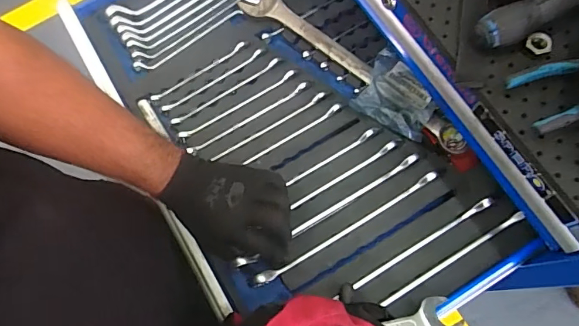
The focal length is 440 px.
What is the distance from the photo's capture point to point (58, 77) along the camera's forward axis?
356mm

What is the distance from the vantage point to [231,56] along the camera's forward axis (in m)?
0.60

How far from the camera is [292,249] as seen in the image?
0.51m

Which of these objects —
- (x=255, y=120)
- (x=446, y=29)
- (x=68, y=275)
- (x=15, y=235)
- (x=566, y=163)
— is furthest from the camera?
(x=255, y=120)

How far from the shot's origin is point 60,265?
0.871 ft

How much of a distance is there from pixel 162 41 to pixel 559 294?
1293 mm

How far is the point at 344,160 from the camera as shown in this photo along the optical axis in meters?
0.55

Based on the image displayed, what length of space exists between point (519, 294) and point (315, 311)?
1089 millimetres

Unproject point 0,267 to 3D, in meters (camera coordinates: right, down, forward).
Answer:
(-0.148, 0.053, 0.223)

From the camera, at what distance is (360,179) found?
1.758ft

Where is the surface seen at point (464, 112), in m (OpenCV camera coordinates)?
(0.183, -0.052, 0.458)

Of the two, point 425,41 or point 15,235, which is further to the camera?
point 425,41

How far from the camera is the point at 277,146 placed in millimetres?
558

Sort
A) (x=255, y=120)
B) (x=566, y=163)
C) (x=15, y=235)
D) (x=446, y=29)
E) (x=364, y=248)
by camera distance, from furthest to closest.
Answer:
1. (x=255, y=120)
2. (x=364, y=248)
3. (x=446, y=29)
4. (x=566, y=163)
5. (x=15, y=235)

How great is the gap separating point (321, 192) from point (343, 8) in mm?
272

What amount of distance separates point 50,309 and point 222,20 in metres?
0.47

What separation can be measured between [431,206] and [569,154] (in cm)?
17.4

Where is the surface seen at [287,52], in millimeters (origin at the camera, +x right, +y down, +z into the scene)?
(-3, -154, 612)

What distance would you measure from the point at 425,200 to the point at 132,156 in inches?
13.26

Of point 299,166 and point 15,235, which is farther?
point 299,166

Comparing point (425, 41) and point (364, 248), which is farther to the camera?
point (364, 248)

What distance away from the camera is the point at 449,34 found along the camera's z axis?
1.378 ft

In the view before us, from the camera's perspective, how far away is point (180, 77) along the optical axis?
0.59 m
